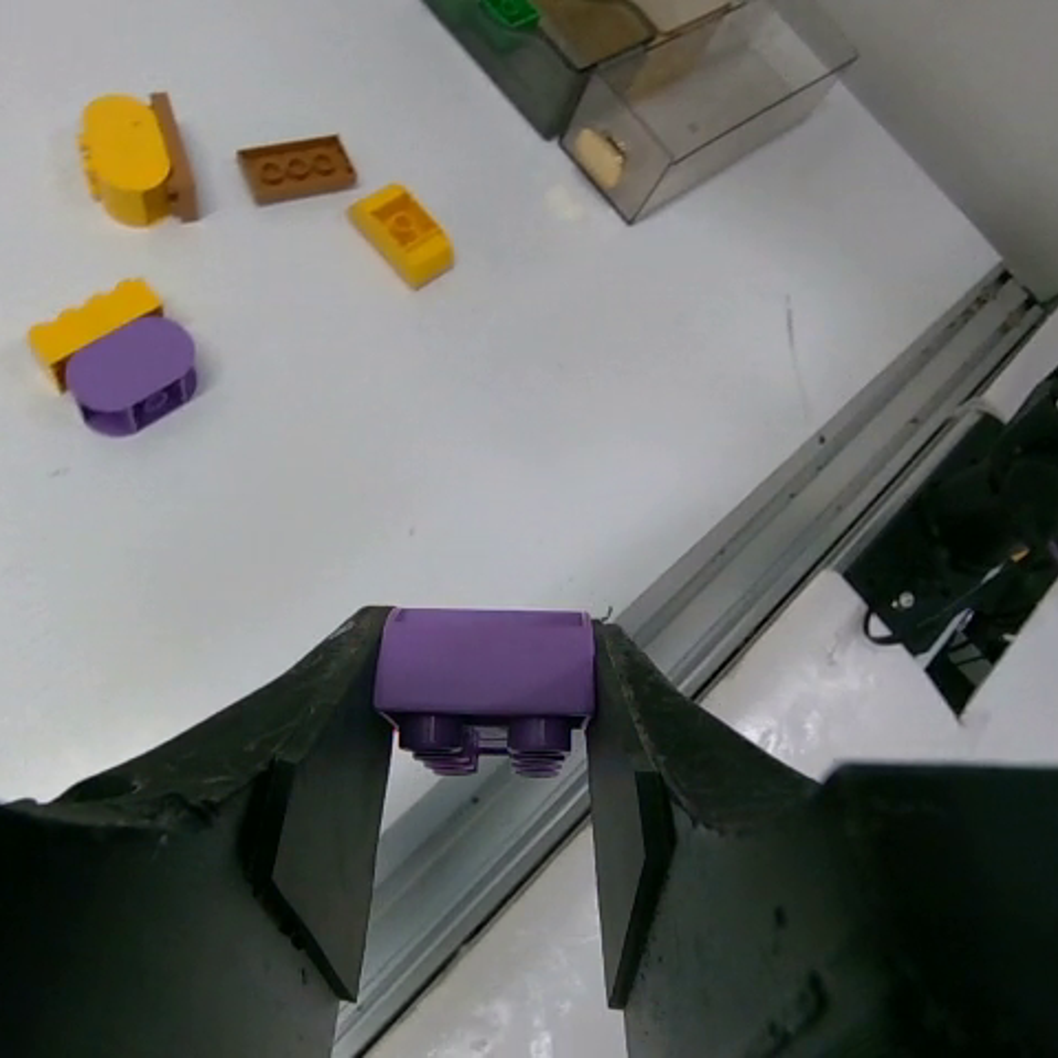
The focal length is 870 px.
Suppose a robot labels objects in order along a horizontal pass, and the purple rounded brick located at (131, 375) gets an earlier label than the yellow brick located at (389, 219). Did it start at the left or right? left
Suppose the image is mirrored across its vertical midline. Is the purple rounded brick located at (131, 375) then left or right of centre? right
